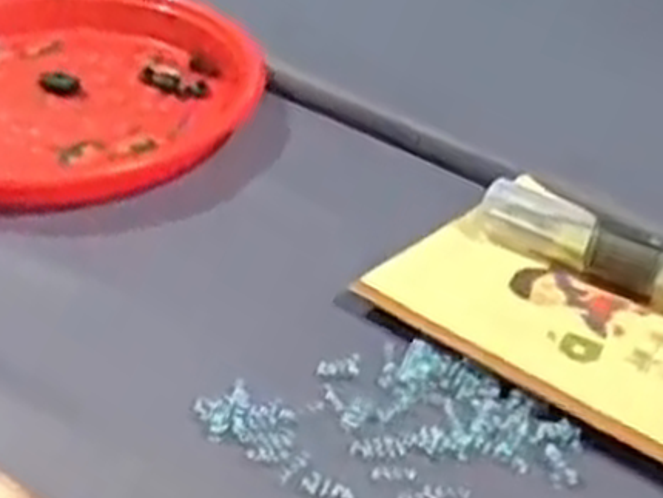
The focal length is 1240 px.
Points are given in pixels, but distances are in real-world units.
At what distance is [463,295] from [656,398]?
0.103 m

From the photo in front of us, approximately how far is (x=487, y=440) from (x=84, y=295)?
20.5 centimetres

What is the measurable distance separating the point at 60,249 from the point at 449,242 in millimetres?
199

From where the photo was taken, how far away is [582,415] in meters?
0.544

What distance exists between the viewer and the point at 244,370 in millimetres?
565

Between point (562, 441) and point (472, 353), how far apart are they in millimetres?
61

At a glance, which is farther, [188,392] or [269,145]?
[269,145]

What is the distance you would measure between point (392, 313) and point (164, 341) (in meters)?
0.114

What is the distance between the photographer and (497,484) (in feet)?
1.717

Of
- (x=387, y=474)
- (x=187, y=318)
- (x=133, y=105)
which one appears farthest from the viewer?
(x=133, y=105)

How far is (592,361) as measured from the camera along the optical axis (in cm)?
57.3

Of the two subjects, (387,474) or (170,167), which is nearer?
(387,474)

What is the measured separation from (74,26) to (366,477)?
1.453 ft

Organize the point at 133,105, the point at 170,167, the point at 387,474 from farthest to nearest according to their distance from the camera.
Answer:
the point at 133,105
the point at 170,167
the point at 387,474

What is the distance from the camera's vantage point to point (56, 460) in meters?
0.511

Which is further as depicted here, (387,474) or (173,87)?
(173,87)

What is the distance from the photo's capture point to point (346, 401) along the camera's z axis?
1.828ft

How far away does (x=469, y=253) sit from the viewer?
641mm

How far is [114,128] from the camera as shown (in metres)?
0.758

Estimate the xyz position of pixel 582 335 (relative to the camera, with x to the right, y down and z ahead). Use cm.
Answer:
(11.7, 4.1, 59.0)

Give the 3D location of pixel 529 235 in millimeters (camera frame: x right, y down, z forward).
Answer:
(100, -7, 636)

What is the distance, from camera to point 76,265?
615 millimetres

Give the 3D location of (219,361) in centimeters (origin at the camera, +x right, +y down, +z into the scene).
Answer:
(-5.1, 5.1, 56.3)
